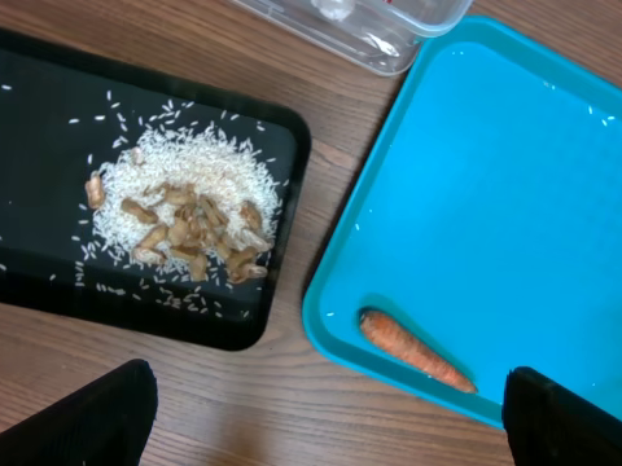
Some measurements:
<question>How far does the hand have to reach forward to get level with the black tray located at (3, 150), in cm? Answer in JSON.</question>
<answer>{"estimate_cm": 24.4}</answer>
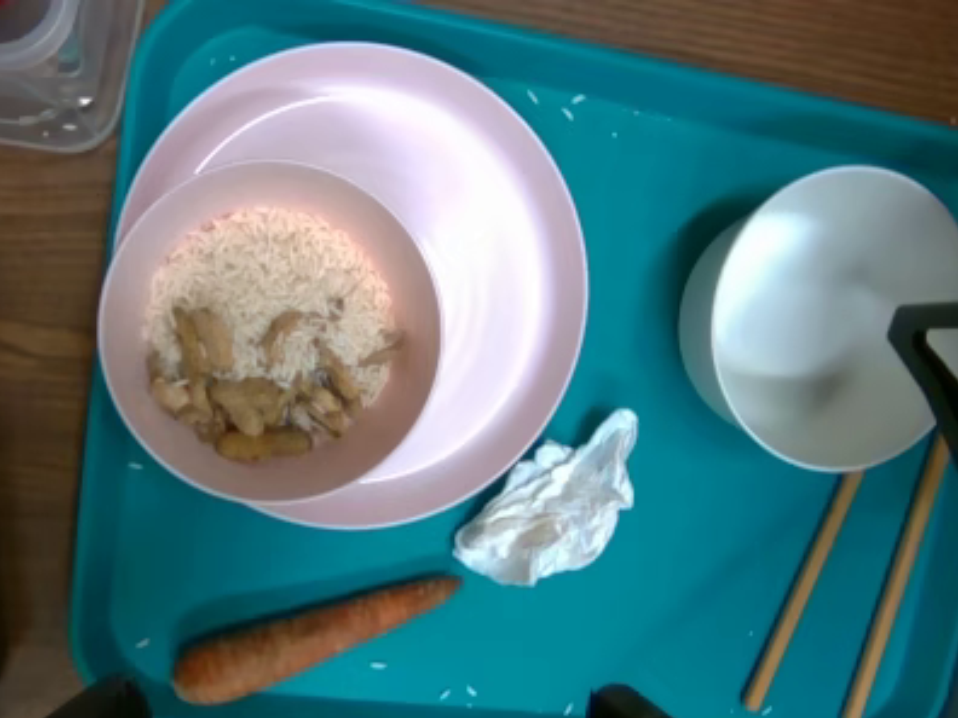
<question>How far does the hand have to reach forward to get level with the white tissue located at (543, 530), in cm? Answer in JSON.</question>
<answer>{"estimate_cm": 20.8}</answer>
